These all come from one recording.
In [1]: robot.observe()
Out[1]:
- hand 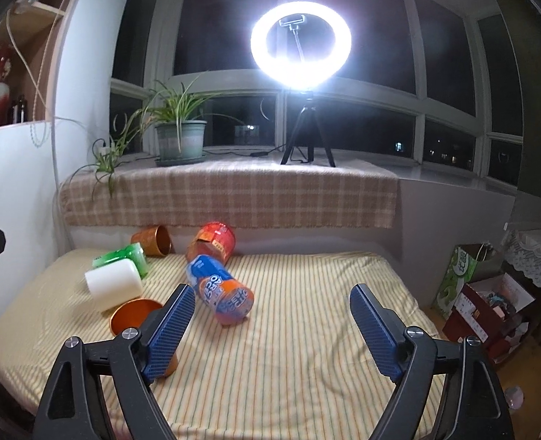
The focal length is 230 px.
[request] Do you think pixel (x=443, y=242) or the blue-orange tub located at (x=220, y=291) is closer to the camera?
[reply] The blue-orange tub located at (x=220, y=291).
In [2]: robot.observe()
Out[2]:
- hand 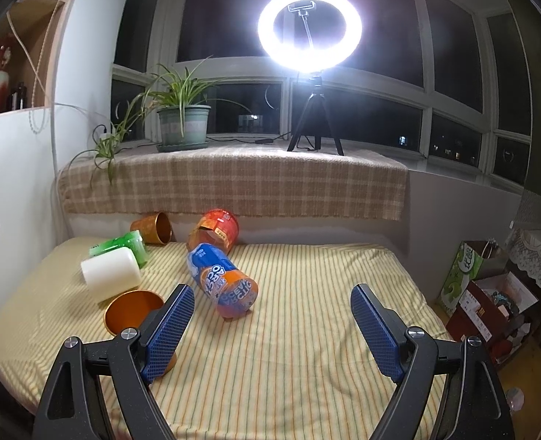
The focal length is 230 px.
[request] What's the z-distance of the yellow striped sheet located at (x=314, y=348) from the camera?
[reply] 24.3 cm.
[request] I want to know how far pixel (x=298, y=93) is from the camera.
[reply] 103.6 cm.
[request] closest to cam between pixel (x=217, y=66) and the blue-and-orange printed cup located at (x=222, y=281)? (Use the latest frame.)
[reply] The blue-and-orange printed cup located at (x=222, y=281).
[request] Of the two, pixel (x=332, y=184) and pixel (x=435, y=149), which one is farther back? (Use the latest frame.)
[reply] Pixel (x=435, y=149).
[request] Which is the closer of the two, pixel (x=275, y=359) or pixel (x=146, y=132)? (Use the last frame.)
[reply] Pixel (x=275, y=359).
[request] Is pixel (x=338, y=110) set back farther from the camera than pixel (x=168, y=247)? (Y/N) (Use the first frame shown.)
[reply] Y.
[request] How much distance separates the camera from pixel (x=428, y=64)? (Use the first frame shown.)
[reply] 94.8 cm.
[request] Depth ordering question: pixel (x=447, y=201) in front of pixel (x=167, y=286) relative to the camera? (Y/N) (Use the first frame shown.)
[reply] N.
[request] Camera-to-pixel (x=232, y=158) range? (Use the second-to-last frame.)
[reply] 65.8 cm.
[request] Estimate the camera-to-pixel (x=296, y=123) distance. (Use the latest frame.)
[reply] 110.0 cm.
